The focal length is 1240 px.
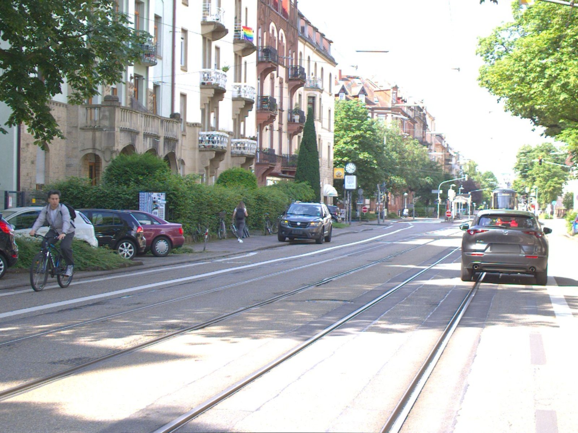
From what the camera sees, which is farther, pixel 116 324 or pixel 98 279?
pixel 98 279

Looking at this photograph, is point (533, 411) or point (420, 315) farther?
point (420, 315)

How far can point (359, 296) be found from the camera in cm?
2095

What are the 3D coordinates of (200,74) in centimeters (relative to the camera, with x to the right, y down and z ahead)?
(-487, -783, 6832)

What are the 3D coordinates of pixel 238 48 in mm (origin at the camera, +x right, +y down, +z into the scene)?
(-3069, -10304, 76100)

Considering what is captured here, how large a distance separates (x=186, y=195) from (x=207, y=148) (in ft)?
82.3

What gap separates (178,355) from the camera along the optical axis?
39.8 ft

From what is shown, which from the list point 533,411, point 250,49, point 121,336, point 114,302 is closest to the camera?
point 533,411

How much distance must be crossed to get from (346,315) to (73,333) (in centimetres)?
444

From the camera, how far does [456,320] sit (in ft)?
55.1

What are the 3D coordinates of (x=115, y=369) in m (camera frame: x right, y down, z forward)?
(-1.57, 1.38, 11.19)

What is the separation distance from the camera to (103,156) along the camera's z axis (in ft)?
171

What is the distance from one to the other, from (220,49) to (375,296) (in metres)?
51.8

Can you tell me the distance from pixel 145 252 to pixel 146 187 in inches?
405

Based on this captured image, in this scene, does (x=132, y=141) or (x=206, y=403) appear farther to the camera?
(x=132, y=141)

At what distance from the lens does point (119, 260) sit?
29.3 metres

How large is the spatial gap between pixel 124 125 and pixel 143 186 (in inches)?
229

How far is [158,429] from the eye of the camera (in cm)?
826

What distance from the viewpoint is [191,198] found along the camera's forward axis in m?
44.0

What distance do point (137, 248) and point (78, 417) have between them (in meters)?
25.7

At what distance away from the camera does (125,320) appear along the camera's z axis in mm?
15769

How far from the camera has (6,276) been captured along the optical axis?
2446 centimetres

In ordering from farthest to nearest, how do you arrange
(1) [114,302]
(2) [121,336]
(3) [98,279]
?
(3) [98,279], (1) [114,302], (2) [121,336]
